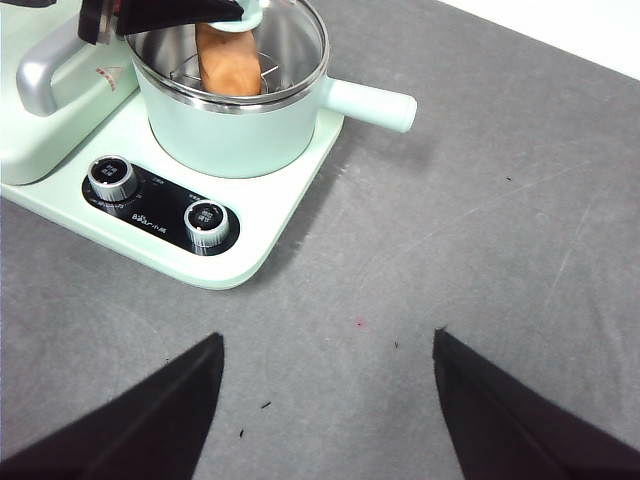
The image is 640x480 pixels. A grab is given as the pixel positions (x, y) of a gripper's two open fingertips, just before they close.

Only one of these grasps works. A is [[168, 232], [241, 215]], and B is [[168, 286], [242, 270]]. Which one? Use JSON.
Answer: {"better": "A", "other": "misses"}

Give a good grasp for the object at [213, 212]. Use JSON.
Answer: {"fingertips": [[172, 231], [241, 224]]}

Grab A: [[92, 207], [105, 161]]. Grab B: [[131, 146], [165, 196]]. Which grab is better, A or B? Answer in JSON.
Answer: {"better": "A", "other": "slips"}

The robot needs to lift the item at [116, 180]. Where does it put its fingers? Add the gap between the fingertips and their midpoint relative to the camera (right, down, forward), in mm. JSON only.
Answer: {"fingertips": [[70, 165], [157, 206]], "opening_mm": 80, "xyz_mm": [-174, -43, 369]}

